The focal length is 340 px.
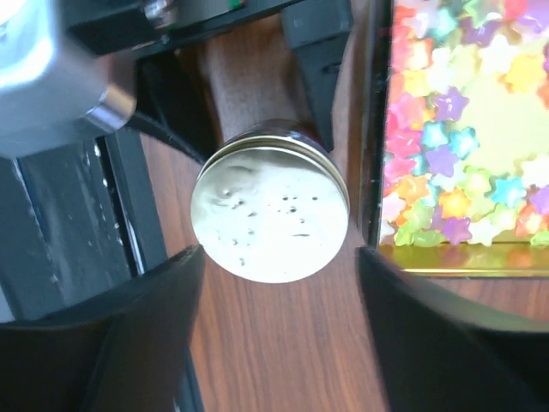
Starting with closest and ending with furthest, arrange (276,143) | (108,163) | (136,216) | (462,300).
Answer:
(462,300) < (276,143) < (108,163) < (136,216)

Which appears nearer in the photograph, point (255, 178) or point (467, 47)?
point (255, 178)

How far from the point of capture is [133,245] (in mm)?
278

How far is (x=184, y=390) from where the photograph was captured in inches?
13.13

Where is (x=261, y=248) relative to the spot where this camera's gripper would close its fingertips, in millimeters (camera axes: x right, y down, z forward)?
(-10, 2, 34)

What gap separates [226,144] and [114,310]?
0.11m

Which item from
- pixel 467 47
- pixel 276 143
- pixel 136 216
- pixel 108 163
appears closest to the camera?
pixel 276 143

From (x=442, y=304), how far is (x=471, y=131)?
17.6 cm

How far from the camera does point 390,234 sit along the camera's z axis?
23.4 cm

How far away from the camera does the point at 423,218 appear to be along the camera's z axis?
231mm

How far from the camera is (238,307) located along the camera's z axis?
28.2 cm

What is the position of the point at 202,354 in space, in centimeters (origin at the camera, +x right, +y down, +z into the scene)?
(-7.1, 12.9, 30.2)

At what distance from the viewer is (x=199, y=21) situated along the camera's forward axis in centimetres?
10.7

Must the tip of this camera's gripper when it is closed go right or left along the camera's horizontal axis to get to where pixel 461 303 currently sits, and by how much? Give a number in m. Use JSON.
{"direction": "right", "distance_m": 0.046}

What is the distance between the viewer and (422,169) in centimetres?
22.1

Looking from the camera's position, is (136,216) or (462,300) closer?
(462,300)

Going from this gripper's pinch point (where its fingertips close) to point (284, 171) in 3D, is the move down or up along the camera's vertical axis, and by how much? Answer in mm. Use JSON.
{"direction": "up", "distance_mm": 37}

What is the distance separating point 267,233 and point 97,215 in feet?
0.51

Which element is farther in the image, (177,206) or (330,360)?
(330,360)

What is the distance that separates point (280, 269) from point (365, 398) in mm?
200

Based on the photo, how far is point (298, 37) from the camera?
0.11 m

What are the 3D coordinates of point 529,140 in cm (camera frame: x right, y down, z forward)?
(16.1, -4.6, 21.6)

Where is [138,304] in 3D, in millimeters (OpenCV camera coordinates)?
(-36, 23, 85)

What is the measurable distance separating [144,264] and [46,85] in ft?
0.81

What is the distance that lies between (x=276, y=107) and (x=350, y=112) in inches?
1.94

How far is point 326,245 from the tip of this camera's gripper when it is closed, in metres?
0.04

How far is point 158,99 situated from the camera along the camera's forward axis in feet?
0.56
